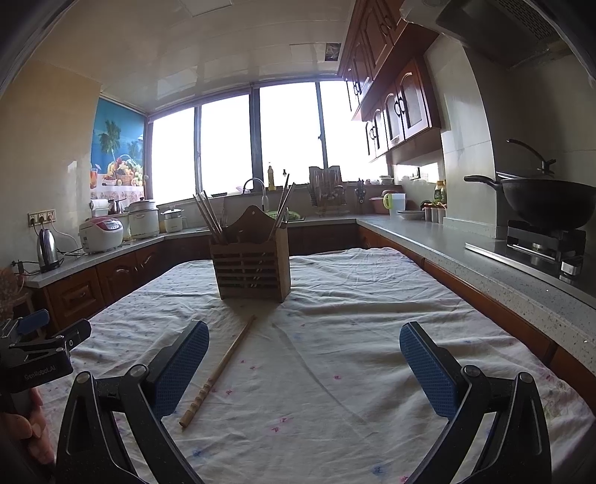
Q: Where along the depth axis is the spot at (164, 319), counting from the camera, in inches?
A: 14.2
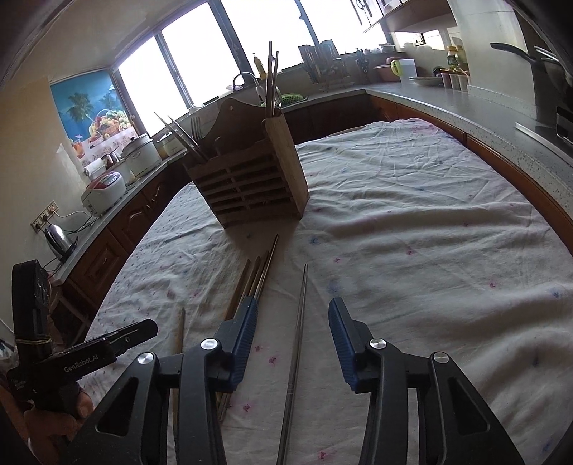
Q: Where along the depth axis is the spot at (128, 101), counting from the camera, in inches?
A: 59.9
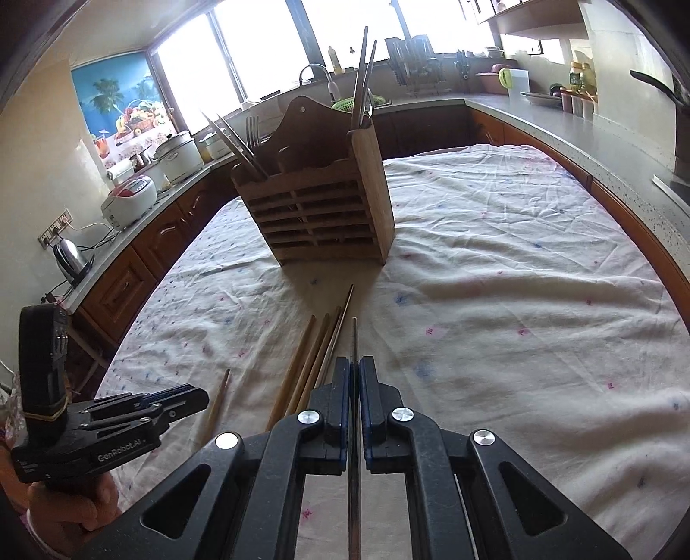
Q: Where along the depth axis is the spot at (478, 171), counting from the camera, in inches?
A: 14.8
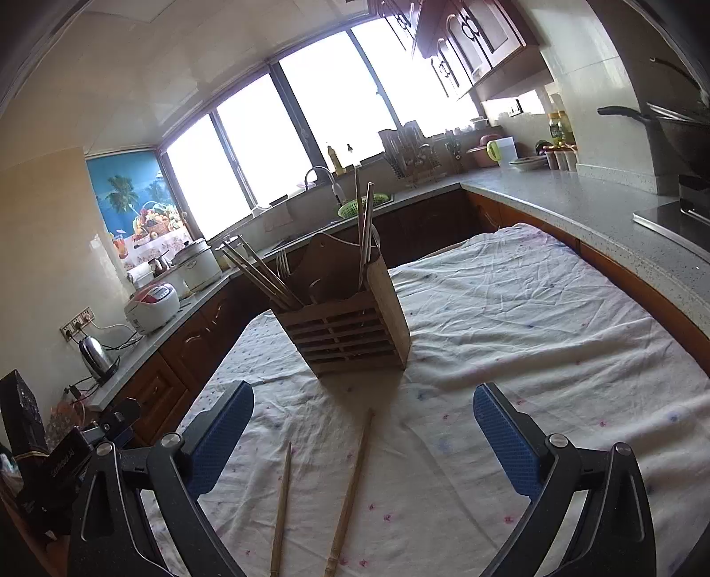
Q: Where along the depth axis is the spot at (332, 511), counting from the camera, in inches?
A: 7.8
